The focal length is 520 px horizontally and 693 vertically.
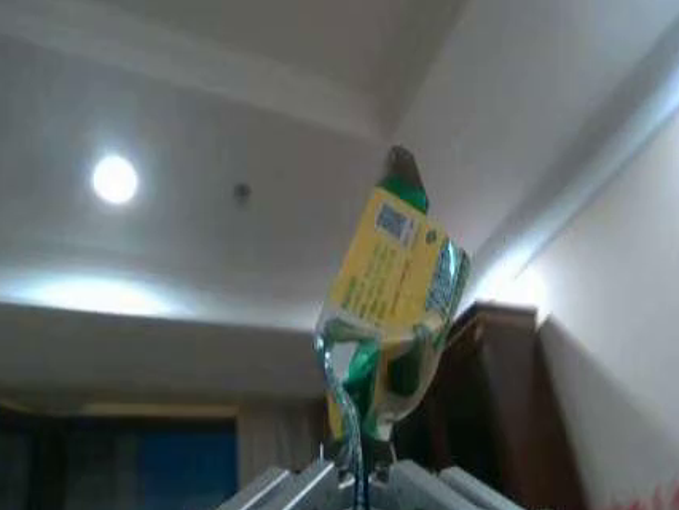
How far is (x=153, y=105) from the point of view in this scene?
202.9cm

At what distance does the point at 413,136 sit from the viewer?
7.849ft

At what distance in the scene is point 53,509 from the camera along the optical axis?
10.179 feet

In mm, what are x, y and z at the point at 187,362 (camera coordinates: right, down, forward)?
(-930, 492, 3114)

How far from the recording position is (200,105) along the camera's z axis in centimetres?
206.6

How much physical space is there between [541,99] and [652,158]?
519mm

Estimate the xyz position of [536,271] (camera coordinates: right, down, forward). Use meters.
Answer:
(1.075, 0.072, 2.867)

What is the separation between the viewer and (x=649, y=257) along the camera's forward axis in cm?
230.7

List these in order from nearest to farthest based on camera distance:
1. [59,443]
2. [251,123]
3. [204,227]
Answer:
[251,123], [204,227], [59,443]

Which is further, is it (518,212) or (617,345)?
(518,212)

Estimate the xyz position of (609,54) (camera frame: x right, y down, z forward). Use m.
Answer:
(1.179, -0.654, 2.318)

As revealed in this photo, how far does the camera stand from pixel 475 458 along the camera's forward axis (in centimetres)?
250.4

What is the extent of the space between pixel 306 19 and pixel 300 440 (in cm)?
248.7

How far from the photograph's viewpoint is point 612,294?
8.021ft

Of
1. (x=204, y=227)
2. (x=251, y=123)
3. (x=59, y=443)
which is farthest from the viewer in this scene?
(x=59, y=443)

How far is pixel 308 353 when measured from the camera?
124.19 inches

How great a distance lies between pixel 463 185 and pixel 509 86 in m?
0.522

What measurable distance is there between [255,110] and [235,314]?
3.361ft

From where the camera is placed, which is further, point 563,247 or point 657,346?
point 563,247

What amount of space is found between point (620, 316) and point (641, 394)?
279mm

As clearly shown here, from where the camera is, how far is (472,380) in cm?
260.0

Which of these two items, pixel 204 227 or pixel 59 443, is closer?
pixel 204 227

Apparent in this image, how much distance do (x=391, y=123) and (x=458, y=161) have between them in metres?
0.444
